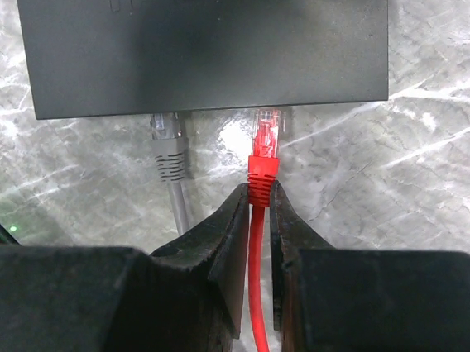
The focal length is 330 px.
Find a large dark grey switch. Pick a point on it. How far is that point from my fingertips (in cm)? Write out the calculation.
Where the fingertips would meet: at (259, 192), depth ≈ 14.9 cm
Large dark grey switch: at (131, 34), depth ≈ 13.7 cm
Ahead = object depth − fingertip depth = 13.7 − 14.9 = -1.2 cm
Right of the fingertips ≈ -5.4 cm
Down from the fingertips ≈ -6.8 cm
Straight-line distance = √(ahead² + right² + down²) = √((-1.2)² + (-5.4)² + (-6.8)²) = 8.8 cm
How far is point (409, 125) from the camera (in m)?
0.153
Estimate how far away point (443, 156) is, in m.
0.153
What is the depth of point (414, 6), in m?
0.145
